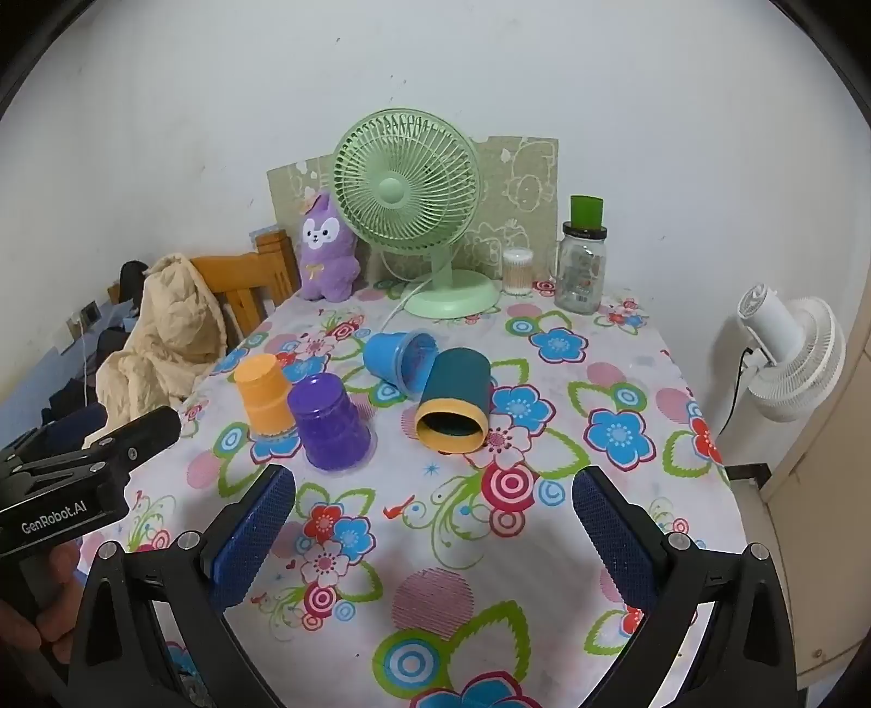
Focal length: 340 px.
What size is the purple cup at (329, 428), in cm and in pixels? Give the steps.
Actual span ≈ 9.2 cm
Edge pixels: (302, 379), (351, 467)
Apparent span = √((351 - 302)² + (467 - 379)²) = 101 px
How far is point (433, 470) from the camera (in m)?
0.30
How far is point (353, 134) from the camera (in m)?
0.36
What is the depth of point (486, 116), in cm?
45.8
